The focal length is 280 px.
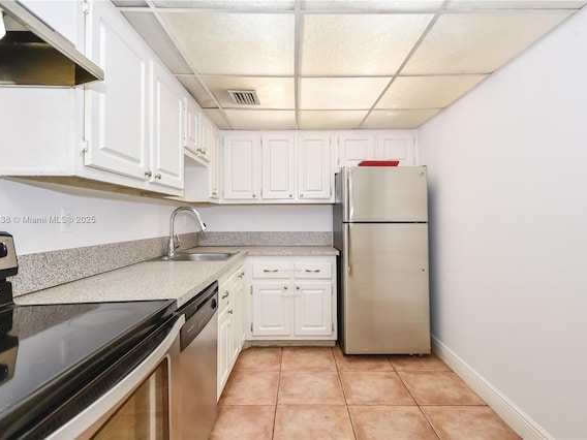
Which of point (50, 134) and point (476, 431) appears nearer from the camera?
point (50, 134)

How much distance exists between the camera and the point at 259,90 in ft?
6.91

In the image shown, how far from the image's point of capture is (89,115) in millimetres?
1070

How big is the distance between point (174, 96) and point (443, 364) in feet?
9.74

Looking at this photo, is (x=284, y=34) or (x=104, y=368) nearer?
(x=104, y=368)

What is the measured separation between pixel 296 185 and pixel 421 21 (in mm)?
1836

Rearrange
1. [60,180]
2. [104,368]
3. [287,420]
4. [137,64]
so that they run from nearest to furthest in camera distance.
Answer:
1. [104,368]
2. [60,180]
3. [137,64]
4. [287,420]

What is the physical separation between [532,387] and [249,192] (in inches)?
102

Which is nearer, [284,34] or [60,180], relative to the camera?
[60,180]

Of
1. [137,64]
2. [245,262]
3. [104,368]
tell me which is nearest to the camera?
[104,368]

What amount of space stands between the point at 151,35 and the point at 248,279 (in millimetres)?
1957

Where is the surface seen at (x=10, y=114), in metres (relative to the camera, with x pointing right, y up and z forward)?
(-1.03, 0.38, 1.02)

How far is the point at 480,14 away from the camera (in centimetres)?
135

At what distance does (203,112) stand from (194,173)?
541 mm

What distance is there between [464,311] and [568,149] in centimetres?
134

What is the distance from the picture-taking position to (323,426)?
169 centimetres

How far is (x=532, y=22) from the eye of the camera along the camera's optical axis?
4.57 feet

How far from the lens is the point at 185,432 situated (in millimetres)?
1171

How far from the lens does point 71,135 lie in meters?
1.04

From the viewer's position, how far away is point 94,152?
1.10 meters

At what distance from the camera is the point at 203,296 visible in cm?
141

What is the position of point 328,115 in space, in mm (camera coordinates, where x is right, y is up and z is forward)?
(317, 960, 2580)

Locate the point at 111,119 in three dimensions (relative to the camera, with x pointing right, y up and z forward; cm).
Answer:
(-78, 43, 120)
